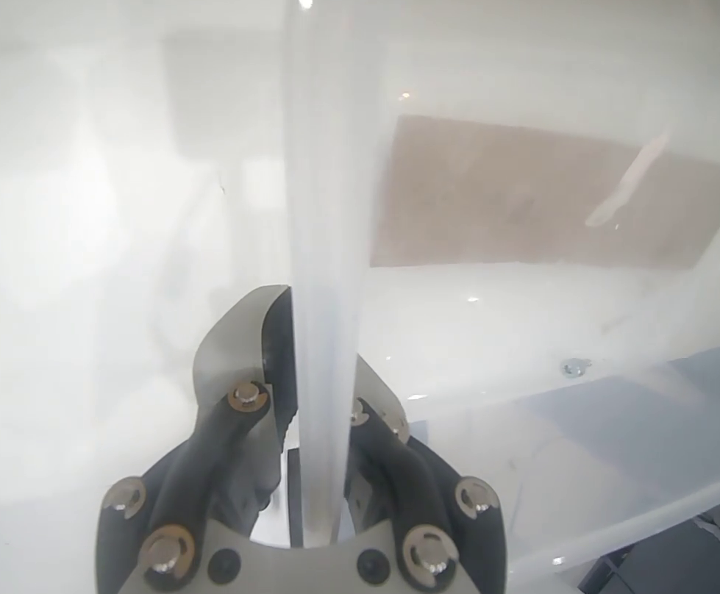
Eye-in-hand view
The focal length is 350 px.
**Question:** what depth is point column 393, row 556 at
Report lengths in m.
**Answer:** Approximately 0.060 meters.

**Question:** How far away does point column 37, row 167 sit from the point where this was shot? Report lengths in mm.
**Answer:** Point column 37, row 167 sits about 114 millimeters away.

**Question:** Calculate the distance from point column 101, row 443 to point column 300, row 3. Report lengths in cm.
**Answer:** About 21.8 centimeters.

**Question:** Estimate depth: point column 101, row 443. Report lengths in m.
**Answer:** It's roughly 0.160 meters from the lens.

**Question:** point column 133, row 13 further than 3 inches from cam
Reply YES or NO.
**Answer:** YES.

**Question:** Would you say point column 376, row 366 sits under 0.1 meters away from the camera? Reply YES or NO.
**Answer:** NO.

